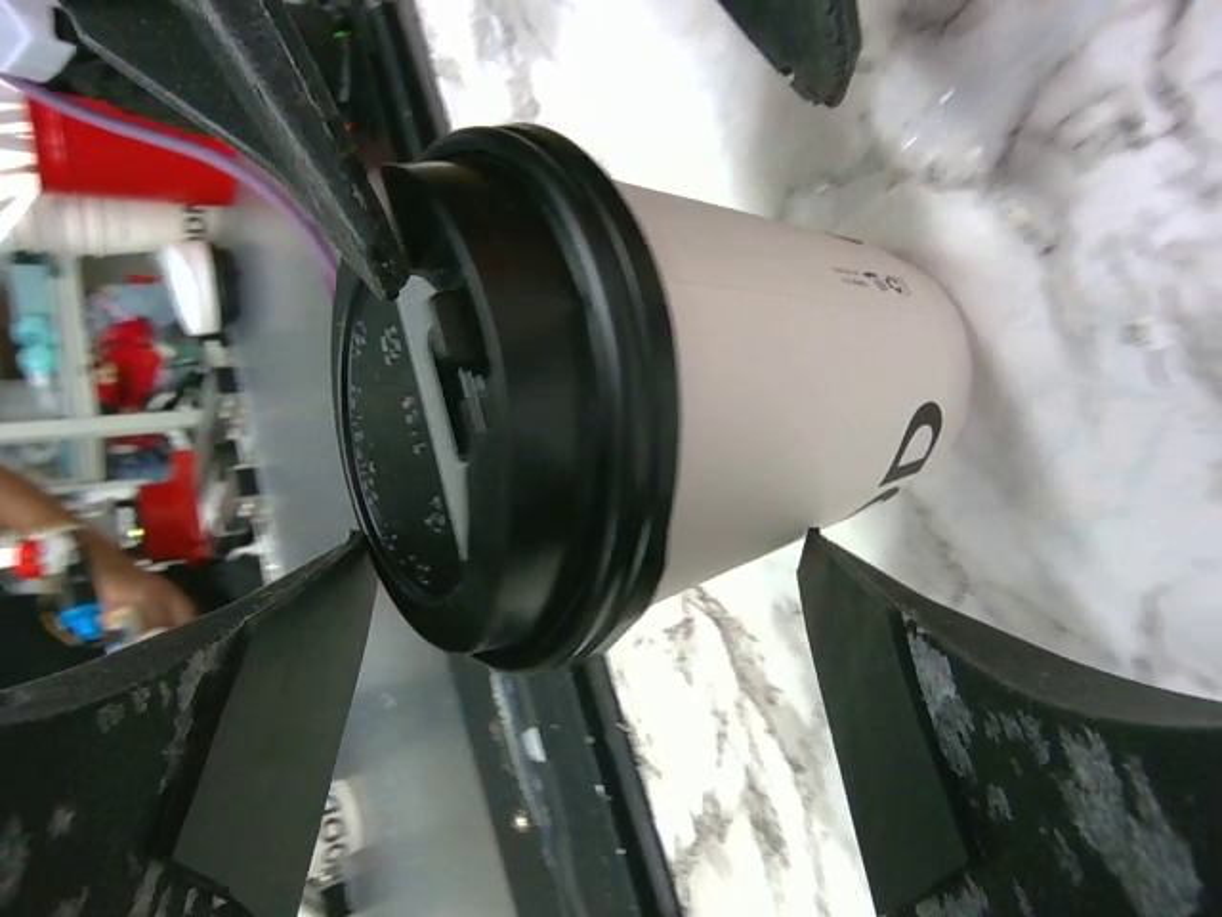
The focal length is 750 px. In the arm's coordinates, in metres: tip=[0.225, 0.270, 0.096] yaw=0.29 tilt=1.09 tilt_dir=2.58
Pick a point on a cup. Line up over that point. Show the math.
Cup: at (617, 390)
Spot straight below the gripper: (585, 561)
Error right in the image ≈ 0.043 m
Error up in the image ≈ 0.036 m
Image right, in the arm's axes = (cos(yaw), sin(yaw)) = (cos(0.29), sin(0.29)) = (0.958, 0.286)
Image up, in the arm's axes = (-sin(yaw), cos(yaw)) = (-0.286, 0.958)
Move = error right · image right + error up · image up = 0.043 · (0.958, 0.286) + 0.036 · (-0.286, 0.958) = (0.031, 0.047) m
Goal = tip + move = (0.225, 0.270) + (0.031, 0.047) = (0.256, 0.317) m
Length of the move = √(0.031² + 0.047²) = 0.056 m
Lined up before the move (within 0.02 m)? 0.056 ≥ 0.02, so no
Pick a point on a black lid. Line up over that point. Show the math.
Black lid: at (510, 469)
Spot straight below the gripper: (585, 561)
Error right in the image ≈ 0.037 m, ignoring height (the point only appears left of the landing spot because of the viewpoint)
Error up in the image ≈ 0.026 m
Image right, in the arm's axes = (cos(yaw), sin(yaw)) = (cos(0.29), sin(0.29)) = (0.958, 0.286)
Image up, in the arm's axes = (-sin(yaw), cos(yaw)) = (-0.286, 0.958)
Move = error right · image right + error up · image up = 0.037 · (0.958, 0.286) + 0.026 · (-0.286, 0.958) = (0.028, 0.035) m
Goal = tip + move = (0.225, 0.270) + (0.028, 0.035) = (0.253, 0.305) m
Length of the move = √(0.028² + 0.035²) = 0.045 m
Lined up before the move (within 0.02 m)? 0.045 ≥ 0.02, so no
